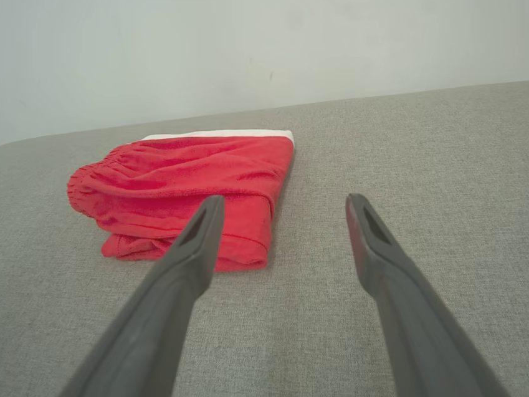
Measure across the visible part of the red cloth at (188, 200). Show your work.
Physical span ~ 17.0 cm
Edge pixels: (70, 200), (276, 200)
Apparent span = 276 - 70 = 206 px
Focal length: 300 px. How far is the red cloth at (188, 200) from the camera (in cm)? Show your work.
Depth = focal length * physical span / apparent span = 300 * 17.0 / 206 = 24.8 cm
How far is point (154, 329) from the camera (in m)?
0.064
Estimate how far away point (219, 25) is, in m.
0.537
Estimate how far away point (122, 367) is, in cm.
5.5
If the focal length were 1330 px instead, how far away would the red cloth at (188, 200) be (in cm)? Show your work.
Depth = focal length * physical span / apparent span = 1330 * 17.0 / 206 = 109.8 cm
